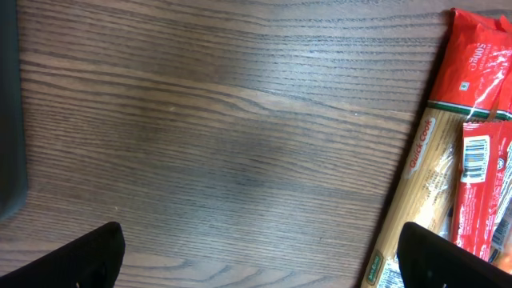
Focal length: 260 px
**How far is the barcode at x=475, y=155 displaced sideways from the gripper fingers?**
14.8 cm to the right

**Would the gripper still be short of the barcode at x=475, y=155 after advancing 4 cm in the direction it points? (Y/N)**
Y

